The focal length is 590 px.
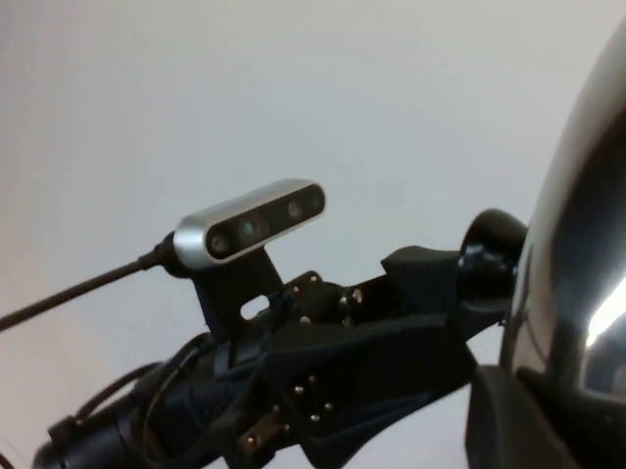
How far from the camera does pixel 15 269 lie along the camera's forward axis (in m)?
0.978

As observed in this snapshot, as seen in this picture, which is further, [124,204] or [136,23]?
[124,204]

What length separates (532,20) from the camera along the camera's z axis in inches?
24.18

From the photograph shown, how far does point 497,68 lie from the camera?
63.9cm

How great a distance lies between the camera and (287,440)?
0.696ft

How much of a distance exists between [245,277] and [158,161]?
1.906 ft

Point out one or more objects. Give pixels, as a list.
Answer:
- knob [494,245]

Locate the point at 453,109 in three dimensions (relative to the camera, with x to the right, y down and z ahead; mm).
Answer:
(159, -154, 668)

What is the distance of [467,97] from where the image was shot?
2.160ft

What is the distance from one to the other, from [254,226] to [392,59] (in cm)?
45.1

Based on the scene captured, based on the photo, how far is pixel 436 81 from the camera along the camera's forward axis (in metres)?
0.661

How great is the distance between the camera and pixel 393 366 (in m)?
0.190

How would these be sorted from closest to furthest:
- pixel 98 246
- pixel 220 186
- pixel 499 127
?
pixel 499 127 < pixel 220 186 < pixel 98 246

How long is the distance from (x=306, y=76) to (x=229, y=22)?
0.109m

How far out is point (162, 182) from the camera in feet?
2.706

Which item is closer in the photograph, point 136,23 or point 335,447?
point 335,447

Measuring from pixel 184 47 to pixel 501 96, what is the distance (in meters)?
0.378

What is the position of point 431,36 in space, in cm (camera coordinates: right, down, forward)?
(13.0, -22.8, 64.4)
